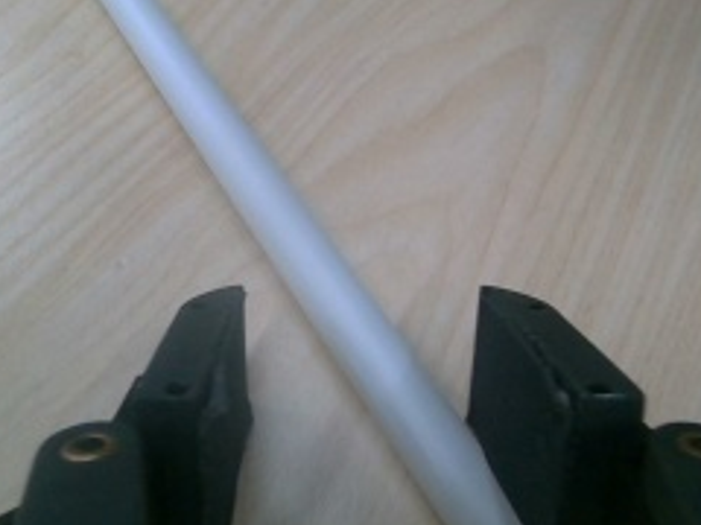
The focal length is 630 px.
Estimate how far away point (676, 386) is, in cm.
11.2
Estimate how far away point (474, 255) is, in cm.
12.5
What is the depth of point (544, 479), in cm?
7.4
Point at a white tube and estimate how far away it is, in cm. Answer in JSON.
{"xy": [430, 438], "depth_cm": 10.3}
